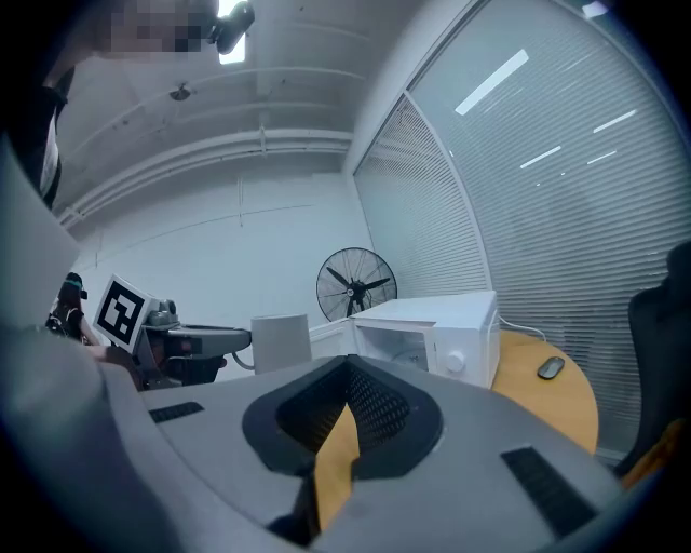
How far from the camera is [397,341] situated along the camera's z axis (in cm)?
71.6

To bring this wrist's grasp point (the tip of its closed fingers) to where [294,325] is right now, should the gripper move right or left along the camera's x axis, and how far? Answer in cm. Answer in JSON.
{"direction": "left", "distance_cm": 6.0}

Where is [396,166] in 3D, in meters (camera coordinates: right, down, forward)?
(0.397, -0.869, 1.130)

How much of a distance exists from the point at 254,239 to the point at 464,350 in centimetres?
189.3

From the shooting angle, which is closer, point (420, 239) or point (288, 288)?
point (420, 239)

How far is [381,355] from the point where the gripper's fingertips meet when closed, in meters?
0.62

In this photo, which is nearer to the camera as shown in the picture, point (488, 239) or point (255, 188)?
point (488, 239)

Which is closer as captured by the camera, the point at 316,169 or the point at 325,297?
the point at 325,297

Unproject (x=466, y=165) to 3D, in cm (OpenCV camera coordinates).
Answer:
(63.1, -58.0, 64.6)

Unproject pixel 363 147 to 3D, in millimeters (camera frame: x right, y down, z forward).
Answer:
(170, -1331, 1431)

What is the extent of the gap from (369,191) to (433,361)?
5.301 ft

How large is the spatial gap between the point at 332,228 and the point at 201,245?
58.65 inches

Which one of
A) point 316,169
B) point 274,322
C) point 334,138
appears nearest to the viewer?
point 274,322

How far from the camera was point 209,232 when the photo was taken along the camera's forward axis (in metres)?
1.46

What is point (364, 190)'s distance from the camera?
1639 millimetres

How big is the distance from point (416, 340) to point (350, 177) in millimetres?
1894

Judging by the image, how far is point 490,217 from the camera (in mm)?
619

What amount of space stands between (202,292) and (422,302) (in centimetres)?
195.8

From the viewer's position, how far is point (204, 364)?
151 mm

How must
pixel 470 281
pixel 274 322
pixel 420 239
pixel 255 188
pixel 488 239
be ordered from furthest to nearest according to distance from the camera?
pixel 255 188 → pixel 420 239 → pixel 470 281 → pixel 488 239 → pixel 274 322

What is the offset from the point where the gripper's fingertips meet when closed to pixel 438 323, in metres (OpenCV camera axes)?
(0.207, 0.050, 0.215)

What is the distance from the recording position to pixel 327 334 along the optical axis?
54.7cm

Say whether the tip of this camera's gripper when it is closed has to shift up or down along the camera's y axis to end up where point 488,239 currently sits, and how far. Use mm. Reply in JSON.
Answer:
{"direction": "up", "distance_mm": 237}

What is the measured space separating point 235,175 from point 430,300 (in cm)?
238.6

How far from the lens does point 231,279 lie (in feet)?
4.87

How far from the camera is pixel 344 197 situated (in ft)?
6.37

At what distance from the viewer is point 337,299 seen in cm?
150.7
